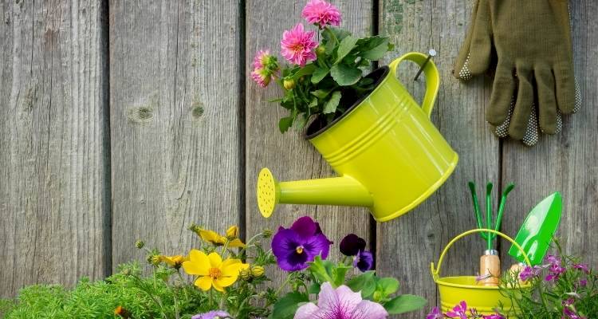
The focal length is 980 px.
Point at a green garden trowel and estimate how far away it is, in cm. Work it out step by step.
Location: (538, 230)
Edges: (520, 262), (558, 193)
Span in pixels = sqrt((558 - 520)^2 + (262 - 193)^2) = 79 px
Real span: about 9.5 cm
Distance = focal length * real span / span in pixels = 980 * 9.5 / 79 = 117.8 cm
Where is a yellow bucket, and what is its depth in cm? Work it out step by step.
Location: (470, 285)
Edges: (431, 271), (516, 309)
Span in pixels = sqrt((516 - 431)^2 + (309 - 271)^2) = 93 px
Real span: about 10.8 cm
Distance = focal length * real span / span in pixels = 980 * 10.8 / 93 = 113.8 cm
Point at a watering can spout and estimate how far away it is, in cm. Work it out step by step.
Location: (309, 192)
Edges: (257, 191), (371, 194)
Span in pixels = sqrt((371 - 257)^2 + (194 - 191)^2) = 114 px
Real span: about 13.9 cm
Distance = focal length * real span / span in pixels = 980 * 13.9 / 114 = 119.5 cm
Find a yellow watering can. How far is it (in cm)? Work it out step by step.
Location: (375, 151)
Edges: (265, 215), (438, 86)
Span in pixels = sqrt((438 - 265)^2 + (215 - 86)^2) = 216 px
Real span: about 26.5 cm
Distance = focal length * real span / span in pixels = 980 * 26.5 / 216 = 120.2 cm
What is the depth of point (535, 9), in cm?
125.8
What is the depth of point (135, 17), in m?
1.337
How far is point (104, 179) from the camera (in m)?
1.338
